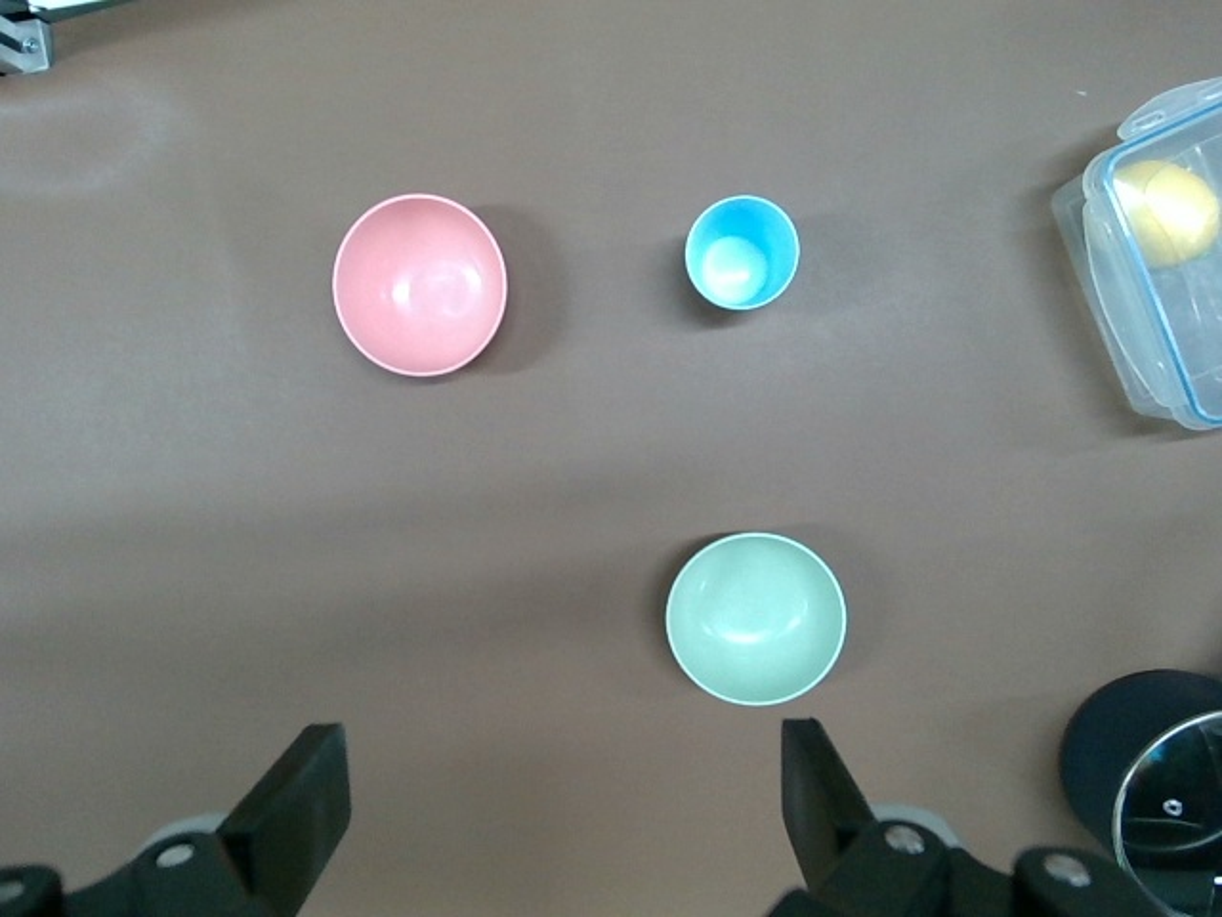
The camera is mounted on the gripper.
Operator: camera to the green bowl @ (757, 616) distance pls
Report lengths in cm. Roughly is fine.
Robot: 61 centimetres
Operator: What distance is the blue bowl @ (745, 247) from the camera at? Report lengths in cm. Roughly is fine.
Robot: 57 centimetres
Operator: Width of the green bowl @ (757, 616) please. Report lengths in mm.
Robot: 140 millimetres
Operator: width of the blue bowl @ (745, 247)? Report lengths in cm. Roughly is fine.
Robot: 9 centimetres
